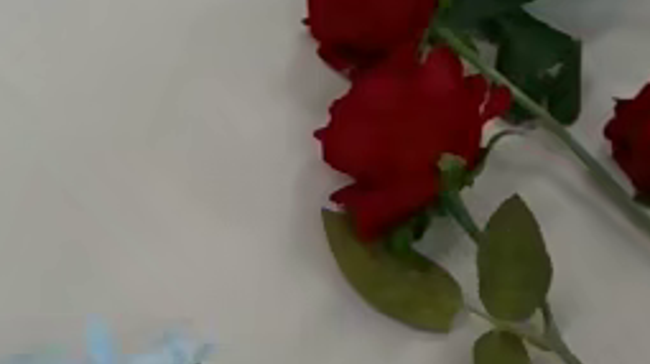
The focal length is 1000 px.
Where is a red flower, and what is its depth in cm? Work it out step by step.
Pixel: (396, 128)
Edge pixels: (360, 80), (439, 170)
Span in pixels = sqrt((439 - 360)^2 + (170 - 80)^2) = 120 px
True span ≈ 5.4 cm
Distance from the camera = focal length * true span / span in pixels = 1000 * 5.4 / 120 = 45.0 cm
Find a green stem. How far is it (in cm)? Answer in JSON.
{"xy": [554, 339], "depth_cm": 44.7}
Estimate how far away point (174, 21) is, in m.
0.532
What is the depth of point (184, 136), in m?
0.487
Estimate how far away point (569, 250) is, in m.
0.486
